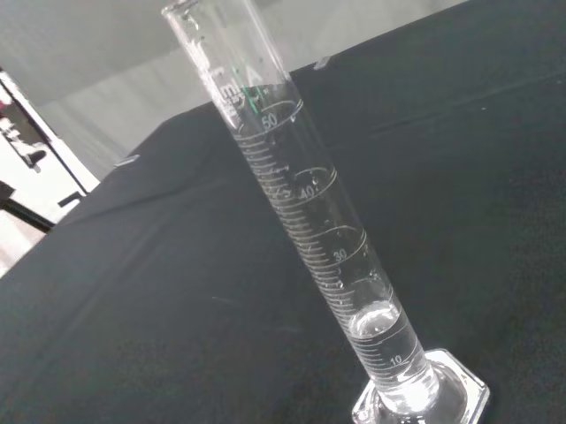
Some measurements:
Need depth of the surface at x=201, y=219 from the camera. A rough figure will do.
55 cm

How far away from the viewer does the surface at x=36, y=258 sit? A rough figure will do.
68 cm

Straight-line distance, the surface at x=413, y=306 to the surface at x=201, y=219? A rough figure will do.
29 cm

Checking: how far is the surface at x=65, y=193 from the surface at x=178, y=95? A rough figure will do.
89 cm

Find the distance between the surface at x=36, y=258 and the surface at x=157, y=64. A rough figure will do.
147 cm

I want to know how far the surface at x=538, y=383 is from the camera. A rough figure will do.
23 cm

